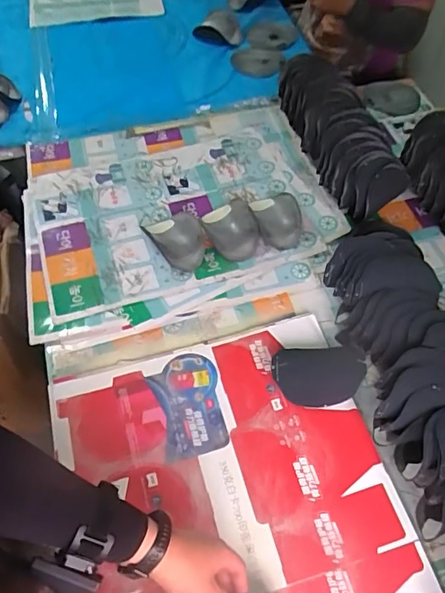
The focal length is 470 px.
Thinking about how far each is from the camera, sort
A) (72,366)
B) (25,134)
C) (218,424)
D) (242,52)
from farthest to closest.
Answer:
1. (242,52)
2. (25,134)
3. (72,366)
4. (218,424)

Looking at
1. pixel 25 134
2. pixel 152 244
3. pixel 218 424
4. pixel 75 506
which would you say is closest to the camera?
pixel 75 506

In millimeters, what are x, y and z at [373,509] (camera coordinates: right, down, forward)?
(220, 309, 652)

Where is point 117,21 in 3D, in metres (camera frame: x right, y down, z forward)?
(-0.319, -0.836, 1.542)

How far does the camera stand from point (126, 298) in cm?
89.9

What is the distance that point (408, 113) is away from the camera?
125.3 centimetres

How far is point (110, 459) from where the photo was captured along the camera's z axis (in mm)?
713

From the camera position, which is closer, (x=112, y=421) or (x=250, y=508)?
(x=250, y=508)

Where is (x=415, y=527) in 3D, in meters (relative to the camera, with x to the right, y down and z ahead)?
(0.277, 0.331, 0.638)

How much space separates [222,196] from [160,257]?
21.3cm

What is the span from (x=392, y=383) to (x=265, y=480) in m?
0.24

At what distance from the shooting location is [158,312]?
87.6cm

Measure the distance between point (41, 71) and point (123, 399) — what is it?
1.04 metres

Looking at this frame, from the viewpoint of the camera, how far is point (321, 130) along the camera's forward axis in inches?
40.41

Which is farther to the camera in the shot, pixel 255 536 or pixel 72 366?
pixel 72 366

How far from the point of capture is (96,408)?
0.76m

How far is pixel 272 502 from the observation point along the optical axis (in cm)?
67.0

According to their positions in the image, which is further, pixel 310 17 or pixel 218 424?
pixel 310 17

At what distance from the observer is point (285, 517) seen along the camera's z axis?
656mm

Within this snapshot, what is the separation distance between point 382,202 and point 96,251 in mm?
600

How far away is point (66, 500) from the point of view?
17.90 inches

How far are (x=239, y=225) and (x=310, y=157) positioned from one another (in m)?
0.32

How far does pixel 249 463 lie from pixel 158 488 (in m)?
0.14
